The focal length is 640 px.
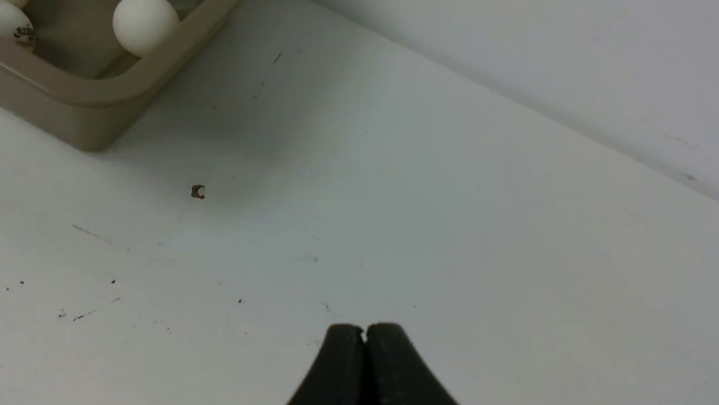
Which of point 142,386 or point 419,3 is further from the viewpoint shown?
point 419,3

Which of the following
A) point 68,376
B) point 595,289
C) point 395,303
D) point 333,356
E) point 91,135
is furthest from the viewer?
point 595,289

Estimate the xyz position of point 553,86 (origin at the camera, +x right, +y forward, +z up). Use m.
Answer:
(0.151, 0.503, 0.090)

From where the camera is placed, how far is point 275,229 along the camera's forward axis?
38.2 centimetres

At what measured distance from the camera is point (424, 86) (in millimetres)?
494

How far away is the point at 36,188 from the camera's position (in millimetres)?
347

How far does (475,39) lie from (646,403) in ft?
0.919

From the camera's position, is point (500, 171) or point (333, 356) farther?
point (500, 171)

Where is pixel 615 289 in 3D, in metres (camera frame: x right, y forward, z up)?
(0.175, 0.445, -0.060)

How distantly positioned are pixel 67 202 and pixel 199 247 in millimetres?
75

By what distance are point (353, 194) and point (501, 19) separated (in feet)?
0.583

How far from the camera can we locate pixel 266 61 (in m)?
0.453

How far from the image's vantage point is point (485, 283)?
41.2 centimetres

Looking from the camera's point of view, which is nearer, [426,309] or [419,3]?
[426,309]

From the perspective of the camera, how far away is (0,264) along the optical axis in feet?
1.047

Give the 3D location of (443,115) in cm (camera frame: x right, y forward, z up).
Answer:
(6.3, 48.3, 6.6)

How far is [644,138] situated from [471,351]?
249 mm

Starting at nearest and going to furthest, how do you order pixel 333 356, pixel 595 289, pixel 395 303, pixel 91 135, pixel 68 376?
pixel 333 356, pixel 68 376, pixel 91 135, pixel 395 303, pixel 595 289

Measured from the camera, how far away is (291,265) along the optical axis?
0.373m

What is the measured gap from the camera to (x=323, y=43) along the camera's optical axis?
0.482 meters

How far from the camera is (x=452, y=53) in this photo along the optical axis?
0.509m

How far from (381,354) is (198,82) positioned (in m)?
0.356
